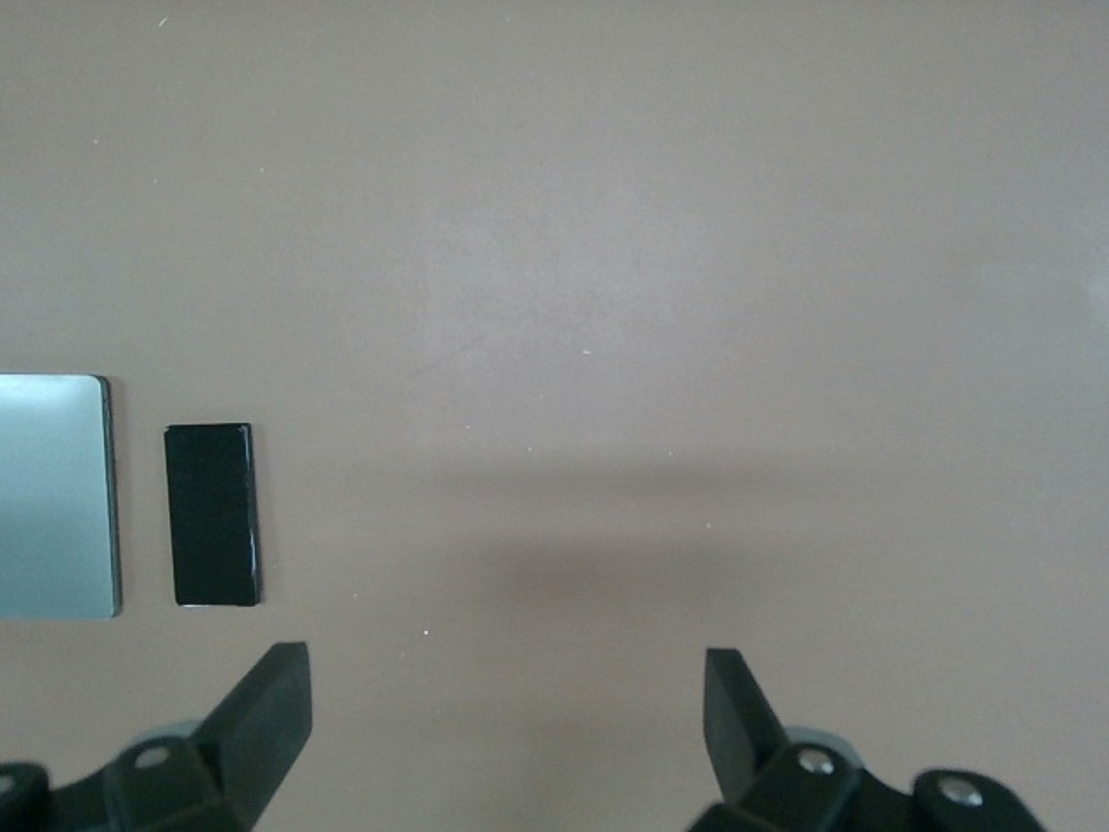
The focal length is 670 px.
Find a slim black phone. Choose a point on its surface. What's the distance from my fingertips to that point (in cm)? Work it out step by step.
Where the fingertips would meet: at (514, 662), depth ~ 16.4 cm
Slim black phone: at (214, 515), depth ~ 56.8 cm
Forward = object depth - fingertip depth = 56.8 - 16.4 = 40.4 cm
Right of the fingertips ~ -28.3 cm
Down from the fingertips ~ 2.3 cm
Total distance = sqrt(forward**2 + right**2 + down**2) = sqrt(40.4**2 + (-28.3)**2 + 2.3**2) = 49.4 cm
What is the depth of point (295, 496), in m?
0.574
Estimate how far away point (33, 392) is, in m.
0.563
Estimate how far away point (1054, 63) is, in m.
0.527
